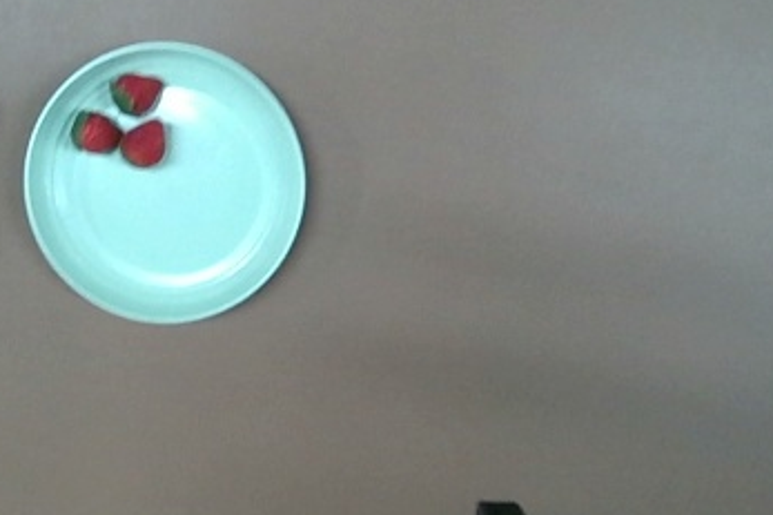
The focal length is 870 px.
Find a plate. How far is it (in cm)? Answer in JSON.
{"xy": [206, 239], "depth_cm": 63.4}
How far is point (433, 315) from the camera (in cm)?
65.0
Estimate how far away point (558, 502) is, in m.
0.67
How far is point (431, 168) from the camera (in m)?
0.63
